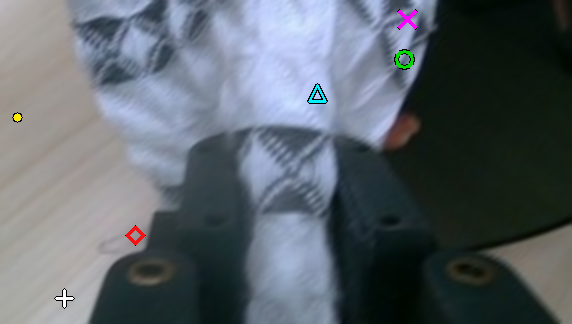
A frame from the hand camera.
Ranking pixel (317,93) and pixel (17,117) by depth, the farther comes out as pixel (17,117).
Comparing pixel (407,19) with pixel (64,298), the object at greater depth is pixel (64,298).
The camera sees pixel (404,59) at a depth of 103 mm.
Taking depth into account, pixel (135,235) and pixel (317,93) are 176 mm apart.
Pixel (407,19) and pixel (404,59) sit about 7 mm from each other.
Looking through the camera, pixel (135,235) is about 244 mm away.
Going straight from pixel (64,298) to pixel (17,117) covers 92 mm.
